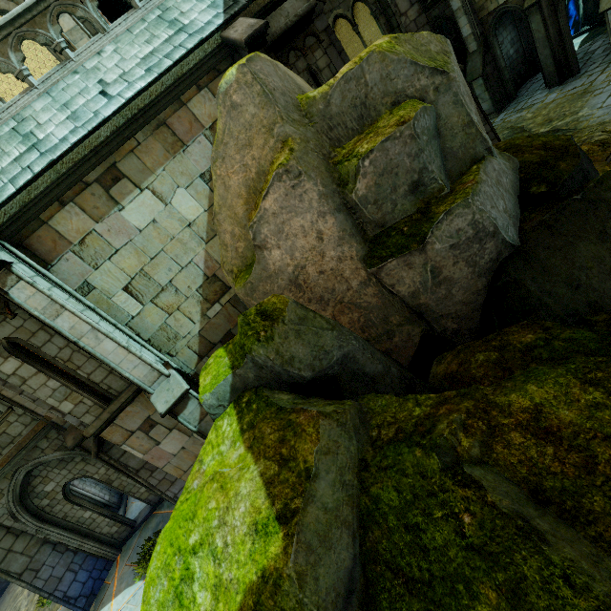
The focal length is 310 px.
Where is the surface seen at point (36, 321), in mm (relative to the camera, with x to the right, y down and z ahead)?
(-5773, 338, 6562)

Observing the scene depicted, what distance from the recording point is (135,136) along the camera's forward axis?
262 inches

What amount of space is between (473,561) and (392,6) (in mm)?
14790

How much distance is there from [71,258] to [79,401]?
3333 mm

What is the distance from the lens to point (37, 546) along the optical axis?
9.13 metres

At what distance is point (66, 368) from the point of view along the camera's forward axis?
6.93 metres

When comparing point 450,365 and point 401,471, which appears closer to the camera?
point 401,471

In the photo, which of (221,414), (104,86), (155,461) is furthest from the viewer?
(155,461)

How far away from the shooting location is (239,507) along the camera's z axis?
2.88 m

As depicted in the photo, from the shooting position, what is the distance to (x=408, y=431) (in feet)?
10.1

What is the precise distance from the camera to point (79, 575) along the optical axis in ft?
31.4

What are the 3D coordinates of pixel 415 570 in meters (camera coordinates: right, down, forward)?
(0.80, 1.92, 2.22)

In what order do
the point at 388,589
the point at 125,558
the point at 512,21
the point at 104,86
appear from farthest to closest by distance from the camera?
the point at 512,21 → the point at 125,558 → the point at 104,86 → the point at 388,589

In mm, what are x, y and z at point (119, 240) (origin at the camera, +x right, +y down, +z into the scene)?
(-4186, -1474, 6887)

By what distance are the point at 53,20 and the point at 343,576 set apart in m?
10.7

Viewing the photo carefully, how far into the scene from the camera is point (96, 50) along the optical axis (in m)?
6.68

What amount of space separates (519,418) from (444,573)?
1364 millimetres

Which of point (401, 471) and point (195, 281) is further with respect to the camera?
point (195, 281)

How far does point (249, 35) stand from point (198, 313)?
6.21 m

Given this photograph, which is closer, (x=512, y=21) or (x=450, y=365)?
(x=450, y=365)

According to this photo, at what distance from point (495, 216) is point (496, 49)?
1842 centimetres

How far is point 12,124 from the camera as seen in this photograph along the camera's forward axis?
6266mm

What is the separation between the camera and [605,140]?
10.3m
